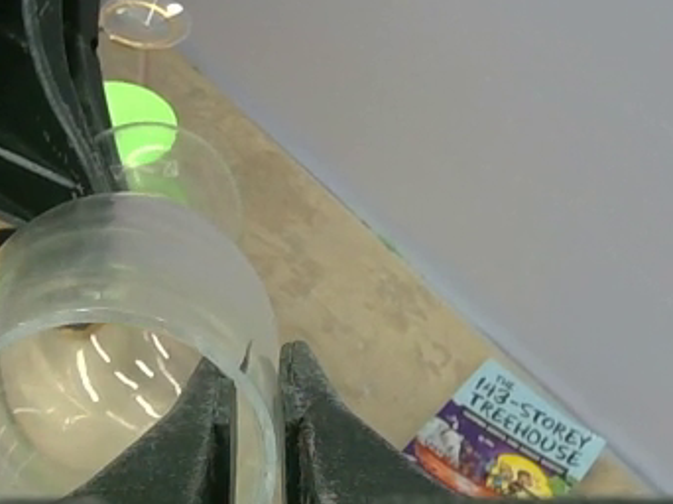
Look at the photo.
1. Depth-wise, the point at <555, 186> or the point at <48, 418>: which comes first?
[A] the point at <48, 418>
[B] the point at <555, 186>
[A] the point at <48, 418>
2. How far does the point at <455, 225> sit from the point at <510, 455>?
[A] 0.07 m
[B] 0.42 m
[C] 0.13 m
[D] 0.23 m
[D] 0.23 m
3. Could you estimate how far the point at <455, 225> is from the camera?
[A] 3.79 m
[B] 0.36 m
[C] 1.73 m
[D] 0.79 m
[D] 0.79 m
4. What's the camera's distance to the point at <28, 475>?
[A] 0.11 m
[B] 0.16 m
[B] 0.16 m
